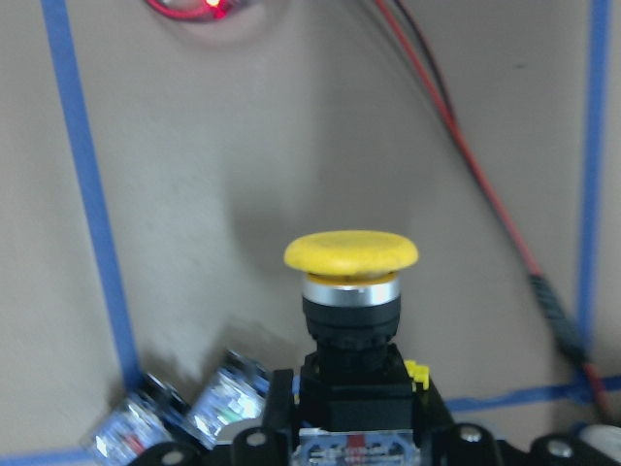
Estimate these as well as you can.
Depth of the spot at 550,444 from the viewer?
Its depth is about 10.4 centimetres.
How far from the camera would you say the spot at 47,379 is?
The camera is 23.2 centimetres from the spot at 47,379.
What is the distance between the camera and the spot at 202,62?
It's 20.2 centimetres away.
